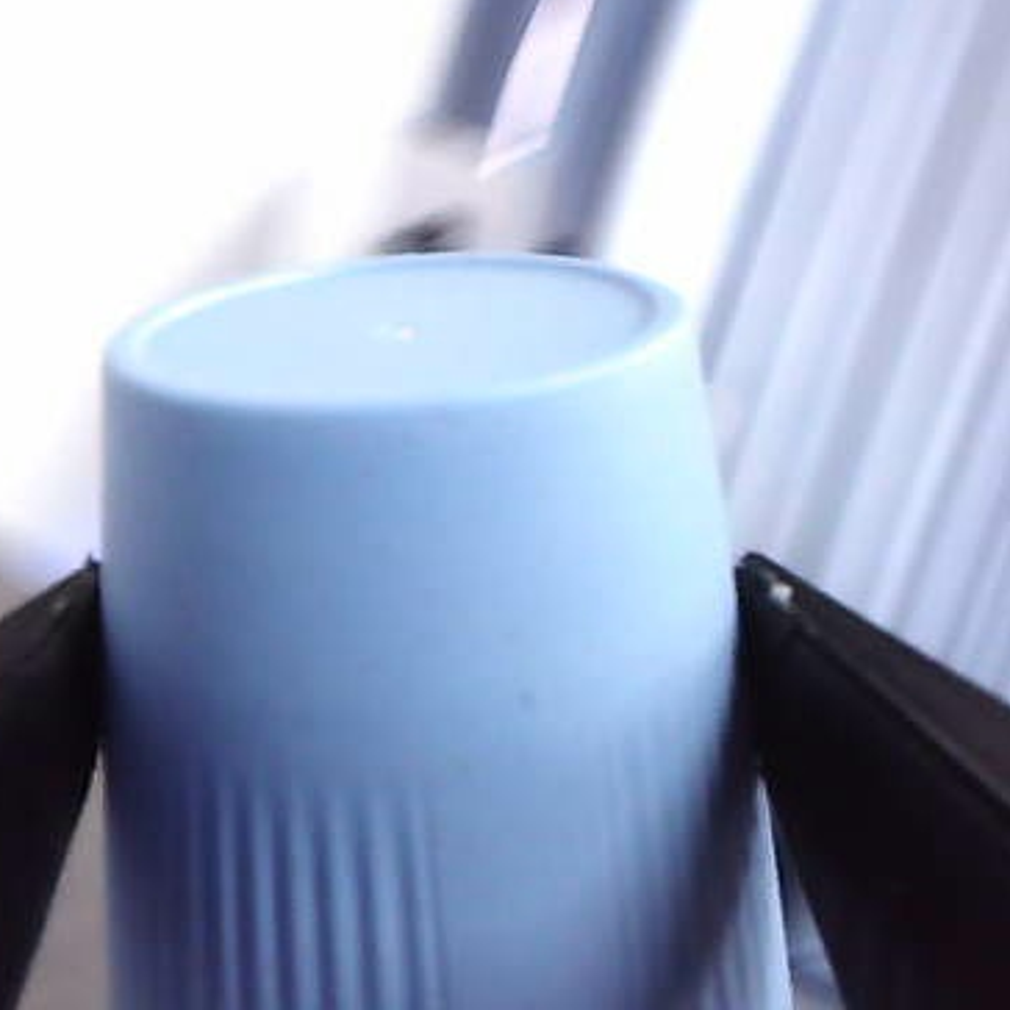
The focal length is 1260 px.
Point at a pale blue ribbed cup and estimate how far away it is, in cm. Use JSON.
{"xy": [417, 595], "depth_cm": 9.8}
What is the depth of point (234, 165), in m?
1.137
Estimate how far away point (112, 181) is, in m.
1.018
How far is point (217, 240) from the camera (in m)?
1.166
